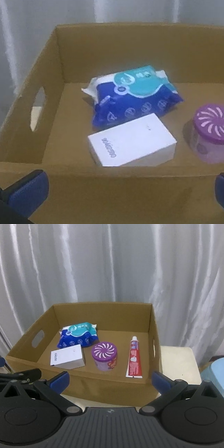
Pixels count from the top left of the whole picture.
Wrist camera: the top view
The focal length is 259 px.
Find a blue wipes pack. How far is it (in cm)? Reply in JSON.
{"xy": [135, 98], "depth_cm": 34.8}
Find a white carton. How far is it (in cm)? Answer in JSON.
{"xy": [131, 145], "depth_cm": 31.4}
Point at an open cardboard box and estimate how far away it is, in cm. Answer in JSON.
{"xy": [76, 183], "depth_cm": 21.0}
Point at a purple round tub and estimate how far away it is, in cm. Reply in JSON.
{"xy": [216, 133], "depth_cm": 30.7}
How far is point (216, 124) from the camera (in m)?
0.32
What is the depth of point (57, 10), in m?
0.45
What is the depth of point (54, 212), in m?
0.25
